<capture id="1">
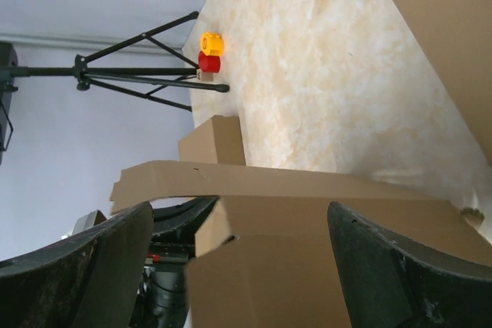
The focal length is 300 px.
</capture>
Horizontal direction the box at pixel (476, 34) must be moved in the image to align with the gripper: left.
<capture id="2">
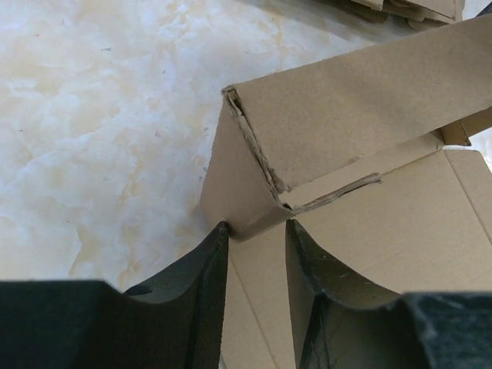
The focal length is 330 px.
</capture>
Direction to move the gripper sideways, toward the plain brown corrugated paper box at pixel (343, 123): right.
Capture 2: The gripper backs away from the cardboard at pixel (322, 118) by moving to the left.
